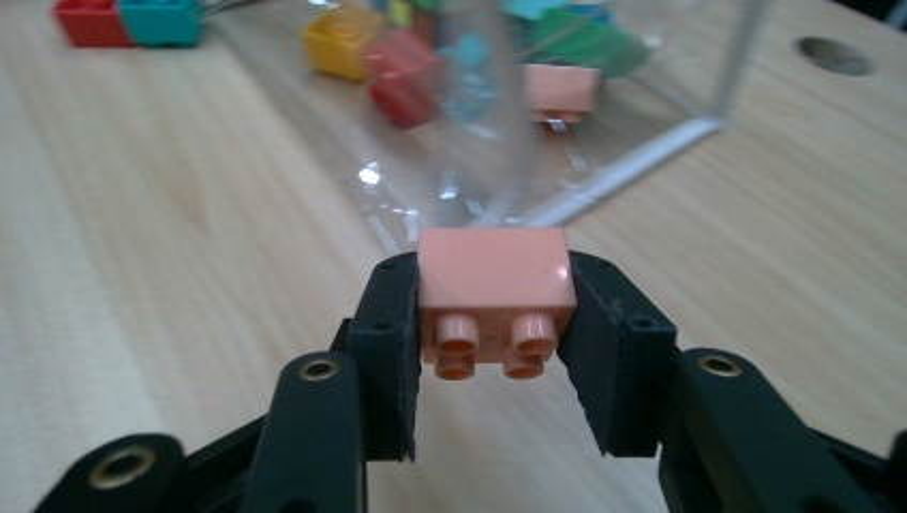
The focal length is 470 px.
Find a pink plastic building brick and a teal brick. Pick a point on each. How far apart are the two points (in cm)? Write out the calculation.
Pink plastic building brick: at (495, 276), depth ≈ 8.2 cm
Teal brick: at (155, 26), depth ≈ 24.2 cm
Difference across the image ≈ 20.5 cm
Depth difference = 24.2 − 8.2 = 16.0 cm
Total distance = √(difference across the image² + depth difference²) = √(20.5² + 16.0²) = 26.0 cm
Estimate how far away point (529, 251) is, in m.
0.085
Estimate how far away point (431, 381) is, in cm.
15.5
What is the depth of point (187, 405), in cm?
14.4
